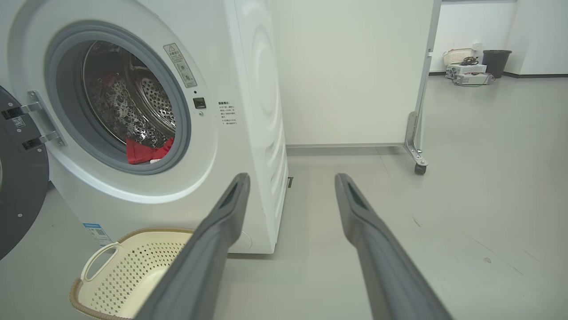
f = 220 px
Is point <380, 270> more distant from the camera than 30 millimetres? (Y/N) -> Y.
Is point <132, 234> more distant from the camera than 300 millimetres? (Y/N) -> Y.
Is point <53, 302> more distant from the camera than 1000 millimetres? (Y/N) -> N.
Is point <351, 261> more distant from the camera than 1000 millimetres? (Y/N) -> N.
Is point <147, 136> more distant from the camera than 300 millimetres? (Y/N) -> Y.
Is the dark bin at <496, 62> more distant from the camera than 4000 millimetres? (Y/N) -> N.
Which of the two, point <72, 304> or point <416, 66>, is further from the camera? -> Point <416, 66>.
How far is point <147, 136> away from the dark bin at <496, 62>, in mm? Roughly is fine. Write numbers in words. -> Three thousand eighty-five millimetres.
